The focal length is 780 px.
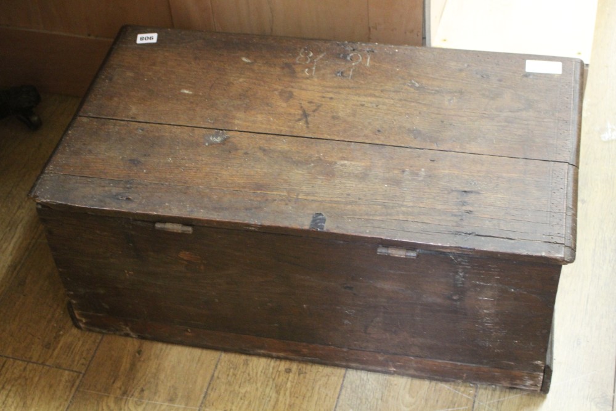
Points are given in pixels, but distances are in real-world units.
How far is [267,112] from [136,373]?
21.6 inches

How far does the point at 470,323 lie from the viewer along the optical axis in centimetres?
129

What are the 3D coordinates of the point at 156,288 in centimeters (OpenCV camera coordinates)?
(-27, 15, 138)

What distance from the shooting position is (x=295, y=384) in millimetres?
1433

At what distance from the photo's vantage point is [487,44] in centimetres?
156

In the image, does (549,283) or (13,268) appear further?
(13,268)

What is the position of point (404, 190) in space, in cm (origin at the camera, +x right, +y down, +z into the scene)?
(15, -2, 122)

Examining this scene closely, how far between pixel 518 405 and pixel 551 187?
42cm

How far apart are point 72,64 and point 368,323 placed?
3.34 ft

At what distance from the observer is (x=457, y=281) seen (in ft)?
4.01

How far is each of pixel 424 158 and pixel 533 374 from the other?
1.43ft

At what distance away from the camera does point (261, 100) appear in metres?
1.38

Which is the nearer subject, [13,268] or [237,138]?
[237,138]

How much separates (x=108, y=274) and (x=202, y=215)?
0.27 meters

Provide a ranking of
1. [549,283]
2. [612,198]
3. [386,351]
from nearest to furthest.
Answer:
[549,283] → [386,351] → [612,198]

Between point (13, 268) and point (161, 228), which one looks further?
point (13, 268)

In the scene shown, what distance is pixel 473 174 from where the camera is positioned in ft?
4.06

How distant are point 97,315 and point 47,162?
332 mm

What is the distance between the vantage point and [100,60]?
72.6 inches

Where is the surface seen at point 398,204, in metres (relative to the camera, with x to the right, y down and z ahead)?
(0.14, 0.00, 1.21)

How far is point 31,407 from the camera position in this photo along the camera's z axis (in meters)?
1.42

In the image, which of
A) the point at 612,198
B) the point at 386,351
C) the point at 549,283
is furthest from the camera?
the point at 612,198

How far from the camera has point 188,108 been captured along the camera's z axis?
4.50 feet
